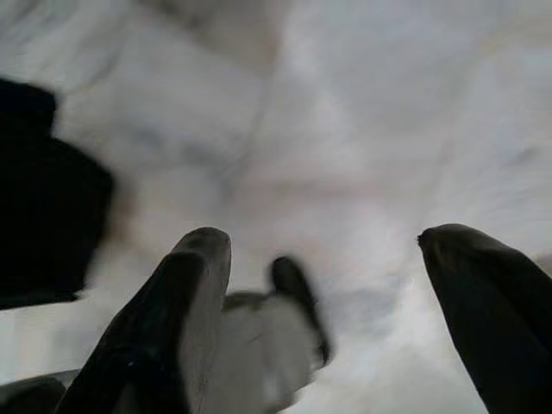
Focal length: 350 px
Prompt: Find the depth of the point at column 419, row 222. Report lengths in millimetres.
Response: 575

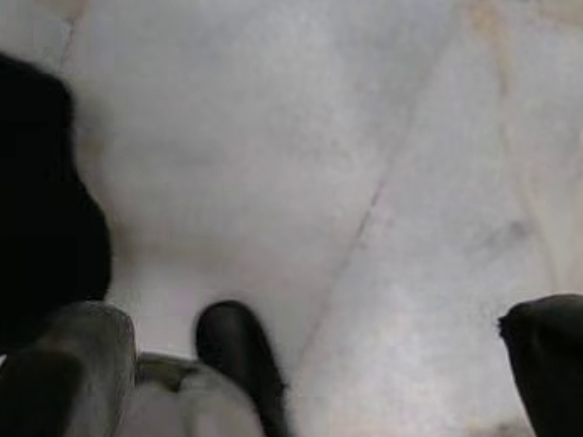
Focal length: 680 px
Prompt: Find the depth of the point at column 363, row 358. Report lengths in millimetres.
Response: 633

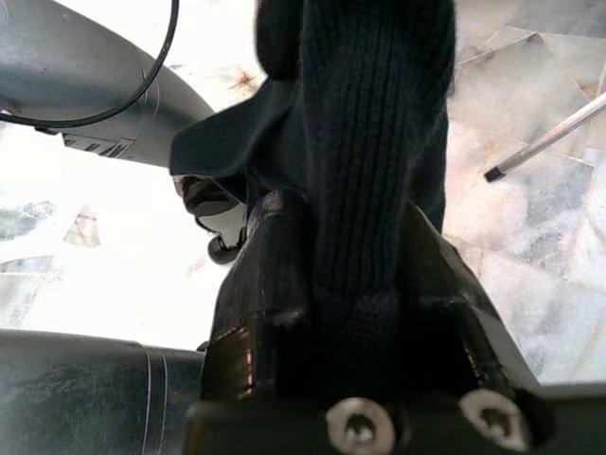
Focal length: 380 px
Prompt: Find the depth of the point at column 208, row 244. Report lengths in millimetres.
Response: 878

